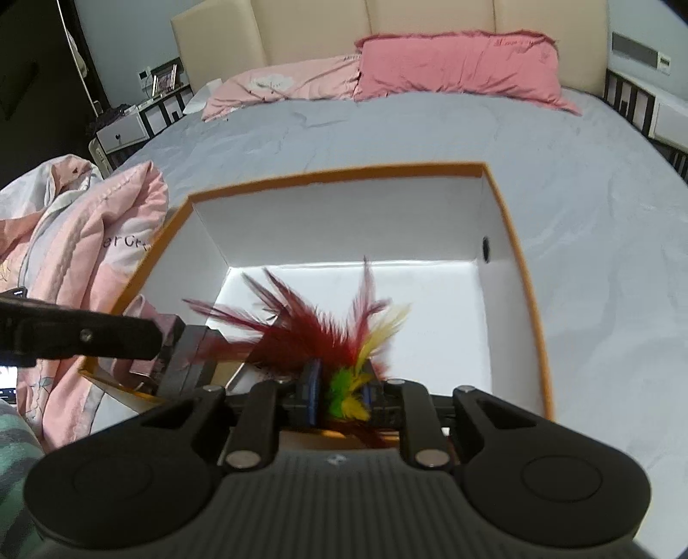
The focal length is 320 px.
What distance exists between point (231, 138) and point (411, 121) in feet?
1.58

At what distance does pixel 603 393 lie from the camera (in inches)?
7.83

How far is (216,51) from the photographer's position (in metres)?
1.11

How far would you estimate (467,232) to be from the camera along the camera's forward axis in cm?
28.9

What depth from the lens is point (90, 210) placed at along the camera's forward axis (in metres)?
0.34

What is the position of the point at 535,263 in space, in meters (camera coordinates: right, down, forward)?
(0.221, -0.030, 0.312)

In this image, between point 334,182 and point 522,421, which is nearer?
point 522,421

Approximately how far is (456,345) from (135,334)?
24.1 centimetres

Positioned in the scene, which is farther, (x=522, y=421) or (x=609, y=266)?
(x=609, y=266)

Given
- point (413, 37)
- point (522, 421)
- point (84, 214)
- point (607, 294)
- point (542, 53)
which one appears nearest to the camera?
point (522, 421)

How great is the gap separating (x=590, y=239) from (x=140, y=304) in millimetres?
505

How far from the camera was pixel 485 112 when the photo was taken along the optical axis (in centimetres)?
63.6

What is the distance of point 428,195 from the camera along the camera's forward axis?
268 millimetres

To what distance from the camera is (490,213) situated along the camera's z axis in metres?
0.23

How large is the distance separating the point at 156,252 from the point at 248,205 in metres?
0.10

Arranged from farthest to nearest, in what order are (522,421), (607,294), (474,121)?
(474,121) > (607,294) > (522,421)

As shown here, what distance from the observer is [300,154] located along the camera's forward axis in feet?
1.98

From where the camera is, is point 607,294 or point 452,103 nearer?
point 607,294

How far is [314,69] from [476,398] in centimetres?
121.4

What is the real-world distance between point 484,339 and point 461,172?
14.3 centimetres

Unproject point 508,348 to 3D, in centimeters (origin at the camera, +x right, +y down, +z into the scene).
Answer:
(11.3, 3.8, 19.2)

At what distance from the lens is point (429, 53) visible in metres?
0.80

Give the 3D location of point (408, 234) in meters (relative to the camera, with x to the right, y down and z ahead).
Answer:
(0.068, -0.055, 0.306)
